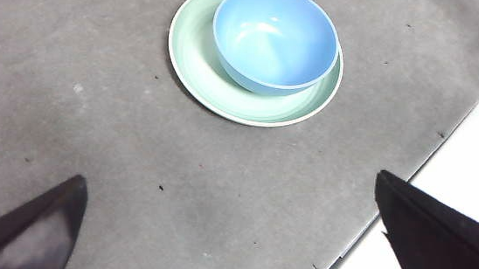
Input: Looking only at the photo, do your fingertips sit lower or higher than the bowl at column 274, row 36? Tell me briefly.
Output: In the photo, the fingertips appear lower than the bowl at column 274, row 36.
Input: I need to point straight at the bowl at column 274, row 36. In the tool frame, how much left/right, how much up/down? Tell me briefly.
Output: The gripper should go 4.9cm right and 3.6cm down.
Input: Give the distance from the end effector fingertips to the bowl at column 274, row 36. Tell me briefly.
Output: The bowl at column 274, row 36 is 36.7cm away.
